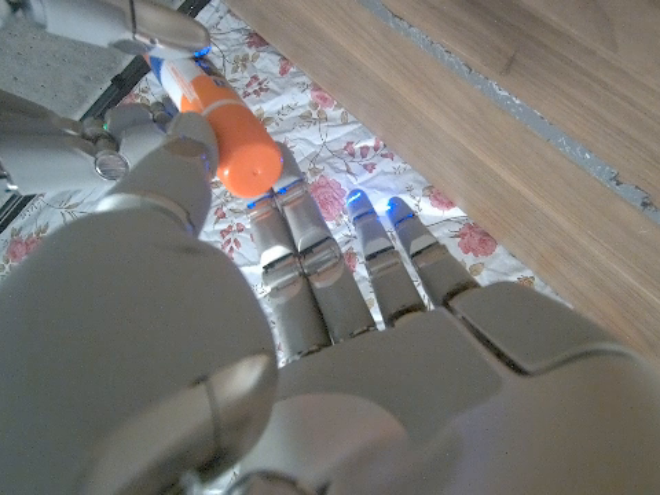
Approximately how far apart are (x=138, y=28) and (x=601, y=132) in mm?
271

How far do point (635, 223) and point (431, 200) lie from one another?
288 millimetres

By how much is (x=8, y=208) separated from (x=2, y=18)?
0.87 meters

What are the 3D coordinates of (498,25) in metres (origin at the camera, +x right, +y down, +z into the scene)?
(0.114, -0.137, 0.203)

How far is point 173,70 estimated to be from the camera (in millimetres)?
152

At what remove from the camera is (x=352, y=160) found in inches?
21.67

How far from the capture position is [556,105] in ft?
0.69

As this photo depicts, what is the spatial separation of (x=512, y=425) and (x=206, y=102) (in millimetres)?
149

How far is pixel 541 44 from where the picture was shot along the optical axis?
188 mm

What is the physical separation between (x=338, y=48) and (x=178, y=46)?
0.32 metres

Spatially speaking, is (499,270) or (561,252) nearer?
(561,252)

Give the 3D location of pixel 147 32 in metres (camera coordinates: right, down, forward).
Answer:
(-0.075, -0.082, 0.136)

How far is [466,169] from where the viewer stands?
377 millimetres

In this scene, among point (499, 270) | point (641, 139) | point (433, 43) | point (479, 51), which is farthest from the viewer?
point (499, 270)

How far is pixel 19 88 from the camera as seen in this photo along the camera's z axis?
677 millimetres

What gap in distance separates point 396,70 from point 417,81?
0.098ft

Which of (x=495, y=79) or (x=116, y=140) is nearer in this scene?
(x=116, y=140)

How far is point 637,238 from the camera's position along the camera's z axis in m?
0.24

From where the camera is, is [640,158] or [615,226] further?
[615,226]

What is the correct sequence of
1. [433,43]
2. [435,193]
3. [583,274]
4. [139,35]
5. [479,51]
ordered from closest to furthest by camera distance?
[139,35], [479,51], [433,43], [583,274], [435,193]

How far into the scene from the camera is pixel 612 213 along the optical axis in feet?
0.79

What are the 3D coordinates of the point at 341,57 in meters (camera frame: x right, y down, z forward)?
(0.017, -0.233, 0.416)

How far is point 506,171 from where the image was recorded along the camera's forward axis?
0.31 meters
